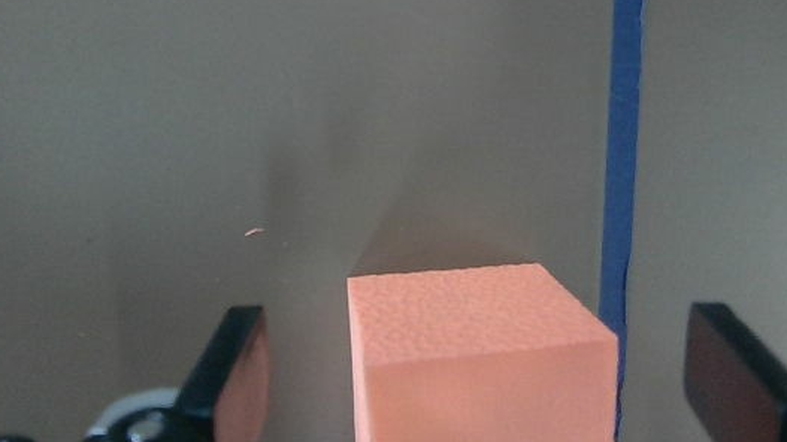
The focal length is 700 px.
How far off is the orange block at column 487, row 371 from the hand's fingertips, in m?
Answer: approx 0.011 m
